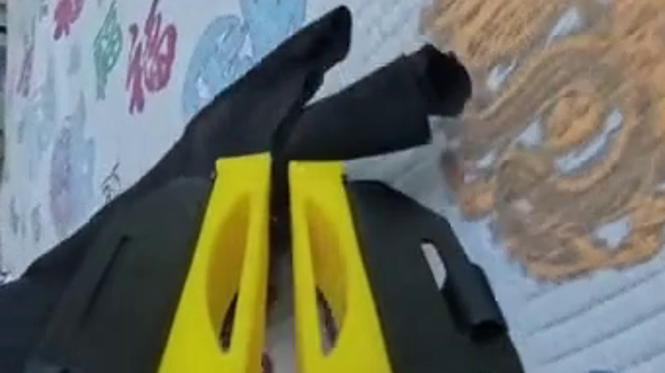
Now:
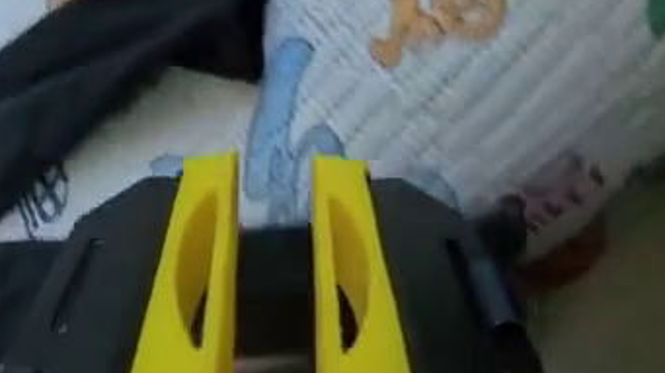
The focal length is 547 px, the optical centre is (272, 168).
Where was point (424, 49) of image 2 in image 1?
out of view
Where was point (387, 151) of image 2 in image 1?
out of view
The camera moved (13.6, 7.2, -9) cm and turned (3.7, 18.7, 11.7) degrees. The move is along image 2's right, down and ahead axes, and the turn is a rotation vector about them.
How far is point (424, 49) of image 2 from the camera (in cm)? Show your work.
Match in image 1: out of view, so can't triangulate
Estimated depth ≈ 21.6 cm
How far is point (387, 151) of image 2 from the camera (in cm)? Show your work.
Match in image 1: out of view, so can't triangulate
Estimated depth ≈ 23.2 cm
